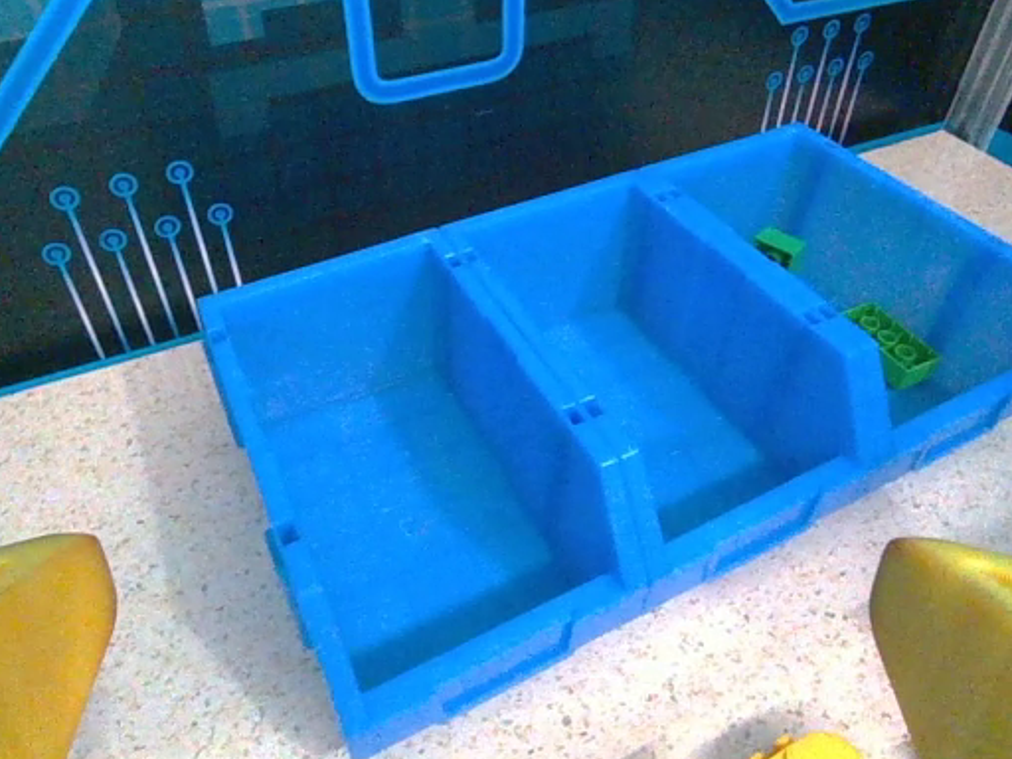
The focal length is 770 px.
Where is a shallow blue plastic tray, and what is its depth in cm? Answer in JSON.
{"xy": [526, 418], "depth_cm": 40.9}
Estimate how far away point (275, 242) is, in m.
0.59
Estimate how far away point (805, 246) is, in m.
0.60
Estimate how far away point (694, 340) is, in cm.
51.6
